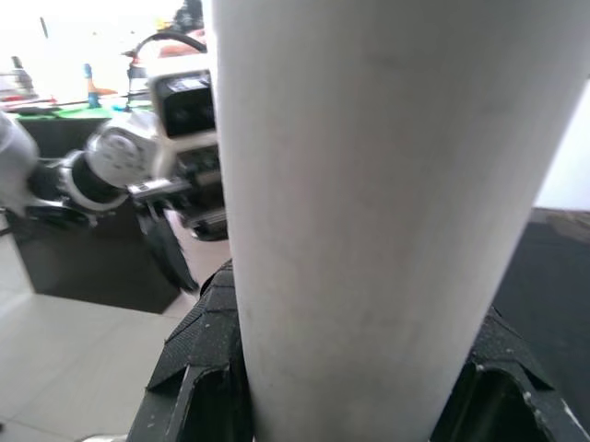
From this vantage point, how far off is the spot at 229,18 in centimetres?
4.5 cm
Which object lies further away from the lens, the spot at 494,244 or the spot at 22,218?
the spot at 22,218
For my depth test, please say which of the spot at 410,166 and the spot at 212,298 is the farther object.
the spot at 212,298
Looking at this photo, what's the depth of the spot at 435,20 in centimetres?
3.6 cm
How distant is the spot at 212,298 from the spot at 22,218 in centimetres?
40.2 cm
